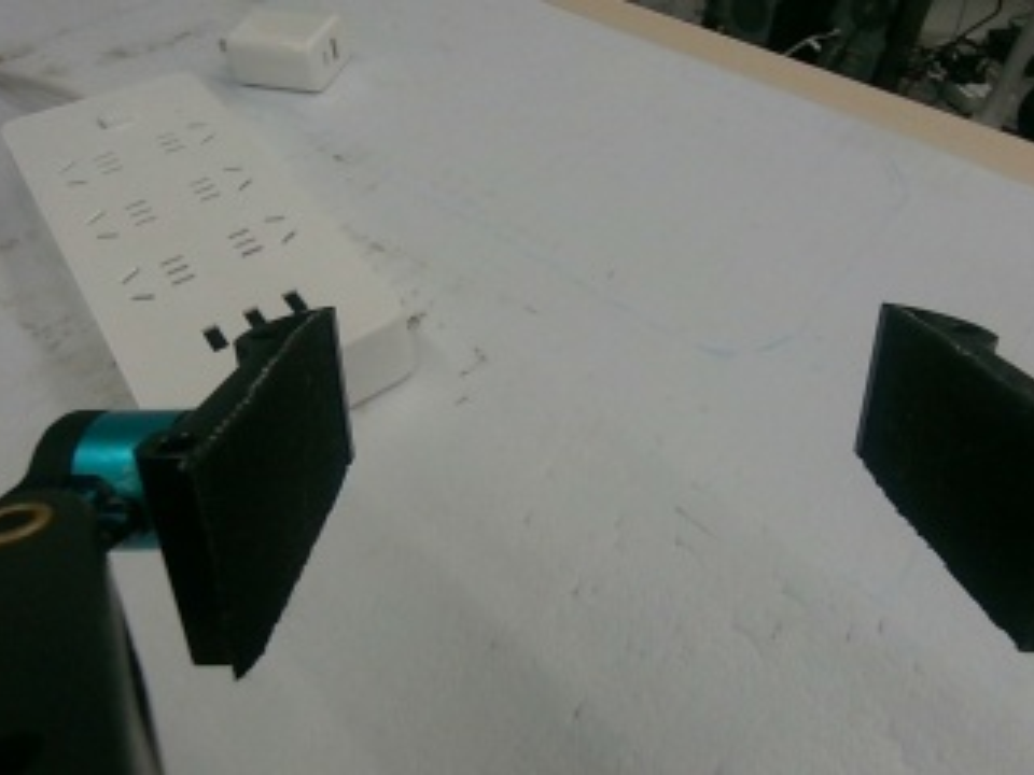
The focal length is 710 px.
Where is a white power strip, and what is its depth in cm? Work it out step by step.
Pixel: (205, 250)
Edges: (90, 309), (307, 200)
Size in pixels = √((307 − 90)² + (309 − 200)²) = 243 px
Real size ≈ 8.5 cm
Distance = focal length × real size / size in pixels = 710 × 8.5 / 243 = 24.8 cm
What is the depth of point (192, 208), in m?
0.269
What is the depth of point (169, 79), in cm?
33.4
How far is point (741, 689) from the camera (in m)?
0.186
